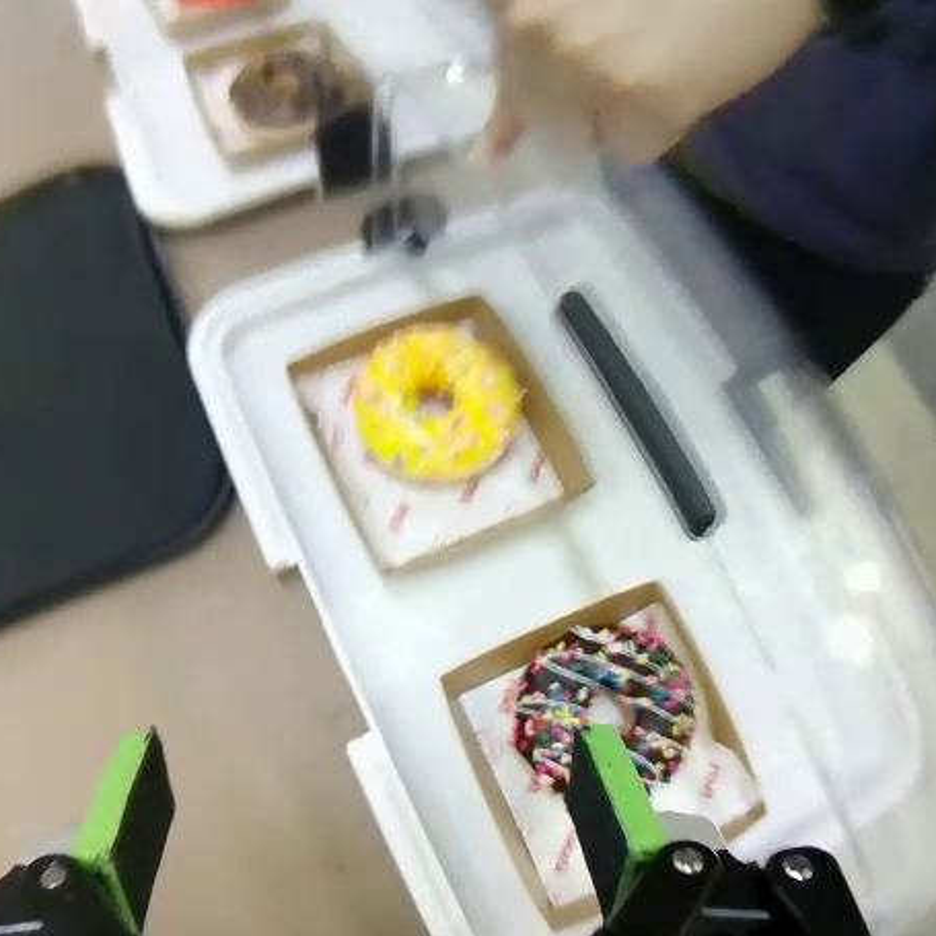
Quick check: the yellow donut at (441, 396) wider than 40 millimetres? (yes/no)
Yes
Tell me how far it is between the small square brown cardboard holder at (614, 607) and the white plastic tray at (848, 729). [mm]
176 millimetres
